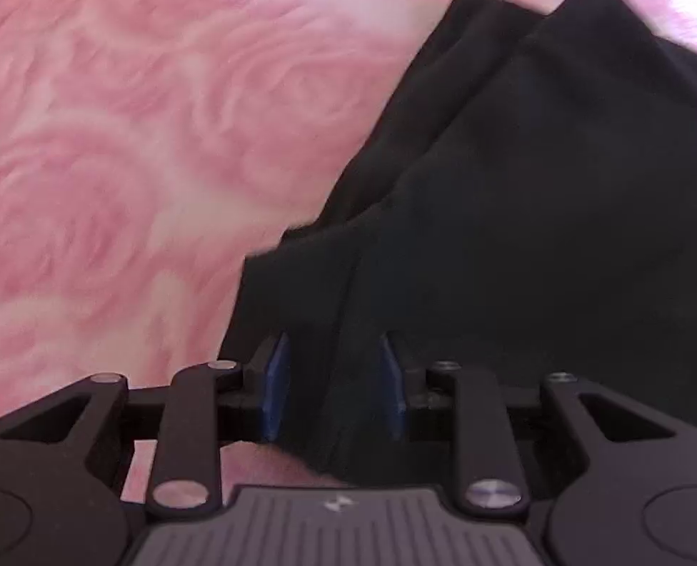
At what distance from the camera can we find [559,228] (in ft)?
0.615

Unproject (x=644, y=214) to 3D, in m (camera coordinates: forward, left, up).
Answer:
(0.182, -0.114, 0.024)

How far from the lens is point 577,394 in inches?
3.53

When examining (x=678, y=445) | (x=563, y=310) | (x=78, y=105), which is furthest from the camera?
(x=78, y=105)

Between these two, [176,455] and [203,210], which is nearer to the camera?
[176,455]

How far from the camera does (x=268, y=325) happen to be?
0.597 ft

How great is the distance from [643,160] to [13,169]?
1.001ft

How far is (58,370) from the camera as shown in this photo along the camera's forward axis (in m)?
0.211

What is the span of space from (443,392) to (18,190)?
0.806 feet

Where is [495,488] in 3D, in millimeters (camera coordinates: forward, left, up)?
(66, -19, -28)

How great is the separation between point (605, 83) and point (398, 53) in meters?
0.108

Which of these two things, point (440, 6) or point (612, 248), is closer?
point (612, 248)

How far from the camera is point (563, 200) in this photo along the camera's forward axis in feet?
0.615

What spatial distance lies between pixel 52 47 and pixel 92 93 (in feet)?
0.189

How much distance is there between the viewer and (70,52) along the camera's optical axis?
26.6cm

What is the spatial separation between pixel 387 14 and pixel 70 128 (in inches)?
7.26

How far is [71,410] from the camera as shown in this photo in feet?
0.281

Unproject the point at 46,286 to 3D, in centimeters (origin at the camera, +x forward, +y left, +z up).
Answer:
(22.5, 14.2, -0.5)

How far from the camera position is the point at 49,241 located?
0.760ft

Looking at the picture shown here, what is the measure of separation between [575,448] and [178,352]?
0.172 m

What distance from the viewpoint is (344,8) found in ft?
0.883

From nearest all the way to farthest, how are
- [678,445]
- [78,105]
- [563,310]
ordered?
[678,445]
[563,310]
[78,105]
